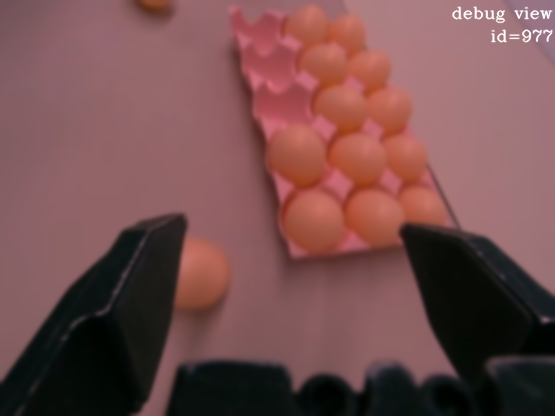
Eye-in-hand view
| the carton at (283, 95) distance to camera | 267 millimeters. |
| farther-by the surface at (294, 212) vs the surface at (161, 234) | 133 millimeters. |
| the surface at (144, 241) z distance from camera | 71 millimeters. |
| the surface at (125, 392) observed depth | 65 millimeters. |
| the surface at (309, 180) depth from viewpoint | 228 millimeters. |
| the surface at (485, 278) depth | 66 millimeters. |
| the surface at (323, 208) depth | 208 millimeters. |
